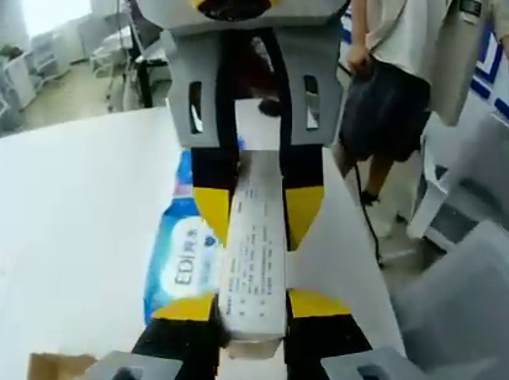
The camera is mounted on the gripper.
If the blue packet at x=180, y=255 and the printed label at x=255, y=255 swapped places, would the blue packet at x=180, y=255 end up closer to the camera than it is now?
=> yes
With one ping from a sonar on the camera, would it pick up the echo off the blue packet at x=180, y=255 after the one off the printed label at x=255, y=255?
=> yes
